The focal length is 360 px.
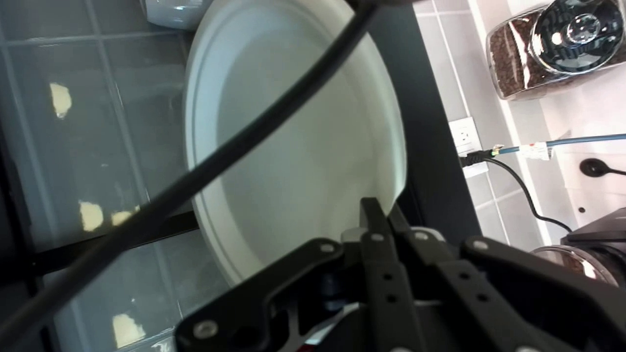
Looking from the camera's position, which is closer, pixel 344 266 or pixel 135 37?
pixel 344 266

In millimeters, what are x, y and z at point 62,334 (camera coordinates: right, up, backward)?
(-294, -186, -425)

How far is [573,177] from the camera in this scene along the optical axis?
0.789 meters

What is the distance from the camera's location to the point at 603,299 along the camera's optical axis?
9.3cm

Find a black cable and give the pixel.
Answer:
(244,138)

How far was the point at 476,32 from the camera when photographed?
30.88 inches

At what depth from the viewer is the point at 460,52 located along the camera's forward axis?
760 millimetres

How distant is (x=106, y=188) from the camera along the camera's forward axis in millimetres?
469

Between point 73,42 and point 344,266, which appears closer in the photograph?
point 344,266

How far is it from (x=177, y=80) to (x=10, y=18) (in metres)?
0.206

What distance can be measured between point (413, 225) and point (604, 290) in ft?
0.479

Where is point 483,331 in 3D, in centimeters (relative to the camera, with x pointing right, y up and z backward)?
(3.6, -3.3, -7.6)

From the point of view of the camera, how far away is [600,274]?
498 mm

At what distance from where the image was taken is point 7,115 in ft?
1.455

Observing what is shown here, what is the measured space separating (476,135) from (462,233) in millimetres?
561

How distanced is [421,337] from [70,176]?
505mm

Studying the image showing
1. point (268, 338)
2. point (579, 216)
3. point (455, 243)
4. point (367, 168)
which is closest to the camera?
point (268, 338)

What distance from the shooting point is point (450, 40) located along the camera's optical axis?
2.479 ft
